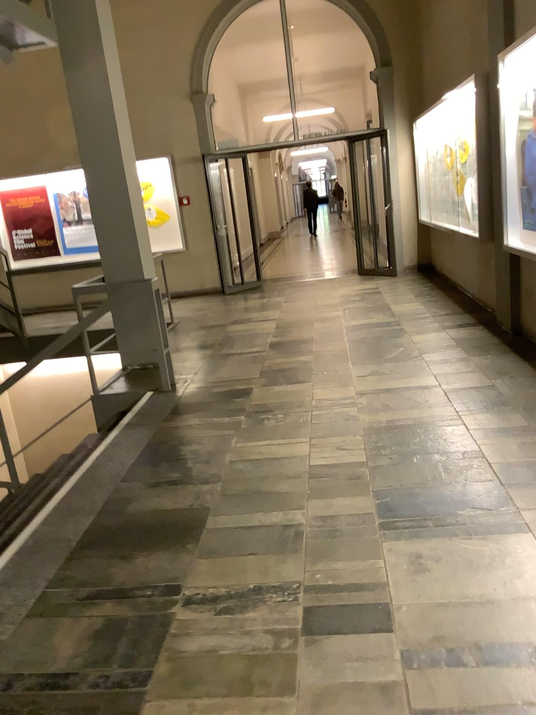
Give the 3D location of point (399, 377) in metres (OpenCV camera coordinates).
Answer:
(0.95, 0.16, 4.32)

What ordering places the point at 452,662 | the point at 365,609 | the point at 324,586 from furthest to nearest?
the point at 324,586 > the point at 365,609 > the point at 452,662

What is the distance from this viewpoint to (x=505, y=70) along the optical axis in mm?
4340

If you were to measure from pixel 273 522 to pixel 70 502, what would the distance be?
1138 mm

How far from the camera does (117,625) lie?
2078mm

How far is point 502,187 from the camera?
4703mm

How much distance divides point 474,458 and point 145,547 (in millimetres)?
1657

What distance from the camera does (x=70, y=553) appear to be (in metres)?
2.57

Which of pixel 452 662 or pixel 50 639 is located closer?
pixel 452 662

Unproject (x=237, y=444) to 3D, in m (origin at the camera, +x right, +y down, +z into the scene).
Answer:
(-0.19, 0.53, 3.55)

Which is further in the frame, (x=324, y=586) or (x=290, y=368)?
(x=290, y=368)

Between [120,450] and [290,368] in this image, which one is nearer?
[120,450]

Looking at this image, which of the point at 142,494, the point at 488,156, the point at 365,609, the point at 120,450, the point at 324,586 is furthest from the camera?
the point at 488,156

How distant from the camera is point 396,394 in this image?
3994 mm

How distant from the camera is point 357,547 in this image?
2361 mm

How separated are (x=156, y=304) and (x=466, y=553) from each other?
3.18 m

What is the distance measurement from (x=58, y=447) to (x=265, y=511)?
2857mm

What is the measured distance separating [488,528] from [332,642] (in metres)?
0.87

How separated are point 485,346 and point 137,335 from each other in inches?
112

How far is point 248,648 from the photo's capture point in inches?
75.0

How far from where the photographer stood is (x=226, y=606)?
6.95ft

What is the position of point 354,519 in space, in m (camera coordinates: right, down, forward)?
(0.37, 0.71, 2.57)

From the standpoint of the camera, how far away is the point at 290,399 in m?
4.18
